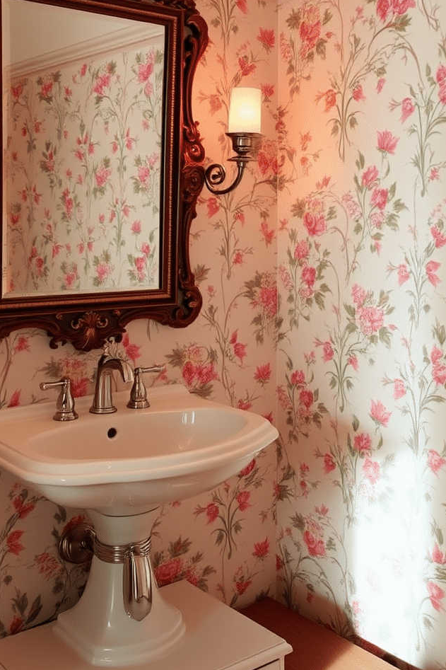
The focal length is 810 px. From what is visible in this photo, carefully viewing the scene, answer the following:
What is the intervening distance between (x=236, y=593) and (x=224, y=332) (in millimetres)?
756

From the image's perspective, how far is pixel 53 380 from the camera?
77.4 inches

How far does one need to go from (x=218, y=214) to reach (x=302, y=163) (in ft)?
0.94

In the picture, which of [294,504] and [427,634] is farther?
[294,504]

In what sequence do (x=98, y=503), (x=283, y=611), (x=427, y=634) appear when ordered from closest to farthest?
(x=98, y=503), (x=427, y=634), (x=283, y=611)

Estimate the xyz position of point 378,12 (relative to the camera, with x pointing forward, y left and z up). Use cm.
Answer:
(199, -39, 81)

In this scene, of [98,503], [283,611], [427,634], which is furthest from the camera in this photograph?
[283,611]

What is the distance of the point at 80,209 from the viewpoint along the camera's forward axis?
1944 mm

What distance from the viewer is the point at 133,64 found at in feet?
6.52

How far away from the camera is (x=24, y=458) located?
1.61m

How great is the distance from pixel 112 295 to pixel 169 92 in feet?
1.76

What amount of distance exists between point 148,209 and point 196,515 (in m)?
0.85

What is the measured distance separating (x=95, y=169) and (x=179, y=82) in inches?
12.8

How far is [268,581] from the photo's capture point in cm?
247

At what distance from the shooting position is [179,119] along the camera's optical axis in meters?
2.05

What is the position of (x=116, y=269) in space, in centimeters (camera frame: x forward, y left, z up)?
(202, 26, 16)

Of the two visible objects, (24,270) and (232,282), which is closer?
(24,270)

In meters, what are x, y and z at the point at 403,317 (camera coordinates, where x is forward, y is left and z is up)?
(2.00, -0.45, 0.04)

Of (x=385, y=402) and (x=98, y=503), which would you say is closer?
(x=98, y=503)

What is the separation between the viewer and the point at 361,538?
7.15 ft

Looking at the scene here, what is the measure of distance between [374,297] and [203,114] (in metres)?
0.67

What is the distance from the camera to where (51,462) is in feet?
5.14

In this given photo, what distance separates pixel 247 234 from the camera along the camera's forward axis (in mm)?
2292
